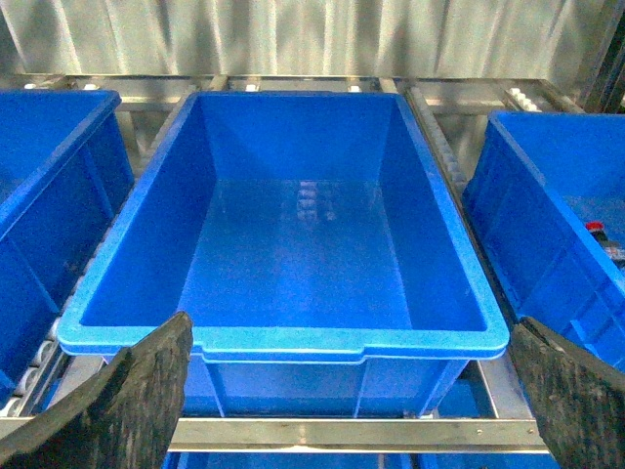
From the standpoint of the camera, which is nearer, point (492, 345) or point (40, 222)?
point (492, 345)

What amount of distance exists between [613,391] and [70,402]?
9.4 centimetres

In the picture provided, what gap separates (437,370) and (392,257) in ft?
0.90

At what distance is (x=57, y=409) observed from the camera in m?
0.06

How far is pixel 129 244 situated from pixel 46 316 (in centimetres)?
17.8

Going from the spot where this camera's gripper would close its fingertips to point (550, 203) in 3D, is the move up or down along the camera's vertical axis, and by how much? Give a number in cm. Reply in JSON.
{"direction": "up", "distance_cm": 6.2}

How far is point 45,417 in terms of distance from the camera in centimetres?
6.1

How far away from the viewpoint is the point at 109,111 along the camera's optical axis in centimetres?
57.4

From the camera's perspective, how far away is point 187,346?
102mm

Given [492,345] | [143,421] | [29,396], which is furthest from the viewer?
[29,396]

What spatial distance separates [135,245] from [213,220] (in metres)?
0.27

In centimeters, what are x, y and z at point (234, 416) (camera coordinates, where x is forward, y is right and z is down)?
(38.5, -7.6, 17.5)

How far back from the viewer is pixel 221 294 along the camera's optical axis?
52.9 cm

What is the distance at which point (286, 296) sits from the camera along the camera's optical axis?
0.53m

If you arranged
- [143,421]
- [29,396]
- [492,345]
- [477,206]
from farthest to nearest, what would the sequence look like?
[477,206], [29,396], [492,345], [143,421]

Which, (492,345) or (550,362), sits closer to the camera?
(550,362)

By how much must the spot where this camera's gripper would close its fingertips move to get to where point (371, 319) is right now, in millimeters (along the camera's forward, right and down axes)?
(399, 68, 80)

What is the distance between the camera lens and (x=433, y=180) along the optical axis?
44.2cm

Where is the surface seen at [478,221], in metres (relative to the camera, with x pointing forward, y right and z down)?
(0.616, 0.263, -0.030)

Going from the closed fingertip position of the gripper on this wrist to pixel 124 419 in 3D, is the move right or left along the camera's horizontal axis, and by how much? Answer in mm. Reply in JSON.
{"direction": "left", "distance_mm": 43}

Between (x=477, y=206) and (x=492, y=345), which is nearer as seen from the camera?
(x=492, y=345)

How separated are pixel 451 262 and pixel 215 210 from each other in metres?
0.44

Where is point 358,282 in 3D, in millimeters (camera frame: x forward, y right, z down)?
(547, 66, 60)

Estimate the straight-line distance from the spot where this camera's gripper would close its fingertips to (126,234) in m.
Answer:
0.33

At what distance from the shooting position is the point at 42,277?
448 millimetres

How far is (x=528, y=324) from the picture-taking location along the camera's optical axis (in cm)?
9.9

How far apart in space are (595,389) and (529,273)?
45.6 centimetres
